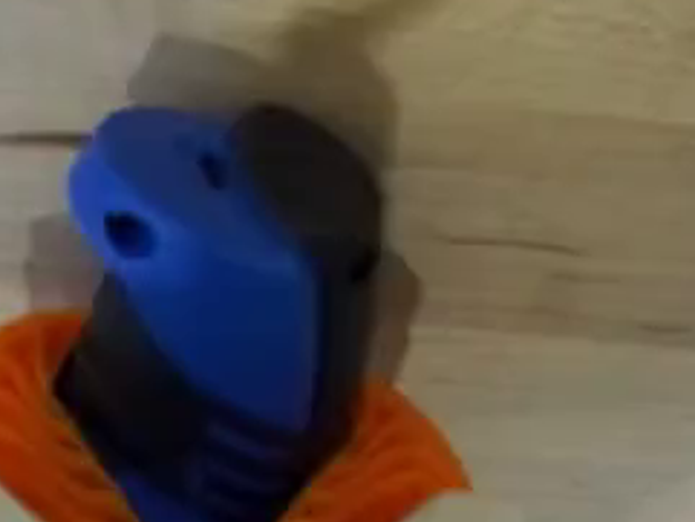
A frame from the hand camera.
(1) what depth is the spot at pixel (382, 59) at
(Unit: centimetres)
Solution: 17.0 cm
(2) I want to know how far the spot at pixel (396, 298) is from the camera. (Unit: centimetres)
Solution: 20.0 cm
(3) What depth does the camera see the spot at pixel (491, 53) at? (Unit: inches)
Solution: 6.7 in
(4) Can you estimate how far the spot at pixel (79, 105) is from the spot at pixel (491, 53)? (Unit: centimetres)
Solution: 6.7 cm
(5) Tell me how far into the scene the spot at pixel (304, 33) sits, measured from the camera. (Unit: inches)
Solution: 6.6 in
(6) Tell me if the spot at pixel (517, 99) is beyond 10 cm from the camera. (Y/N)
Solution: Y
